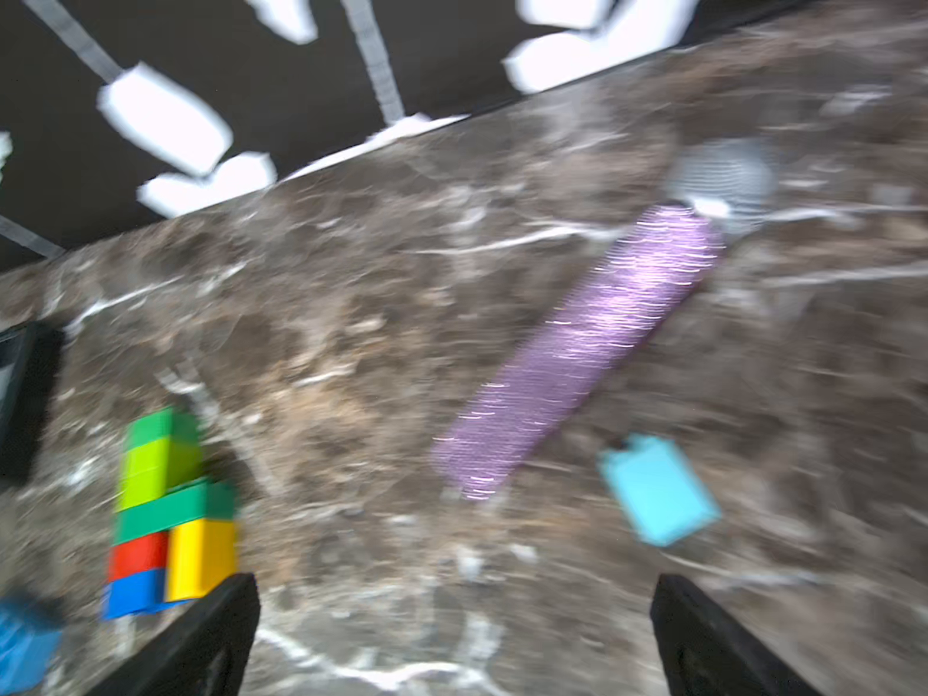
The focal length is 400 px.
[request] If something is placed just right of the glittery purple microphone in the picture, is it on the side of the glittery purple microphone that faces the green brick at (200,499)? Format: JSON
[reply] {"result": "no"}
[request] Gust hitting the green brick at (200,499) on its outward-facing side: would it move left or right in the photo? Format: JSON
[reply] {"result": "right"}
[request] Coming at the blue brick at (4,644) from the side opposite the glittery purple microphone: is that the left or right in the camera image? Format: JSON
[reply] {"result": "left"}
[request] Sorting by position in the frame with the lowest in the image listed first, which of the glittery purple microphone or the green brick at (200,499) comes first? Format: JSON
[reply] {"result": "the green brick"}
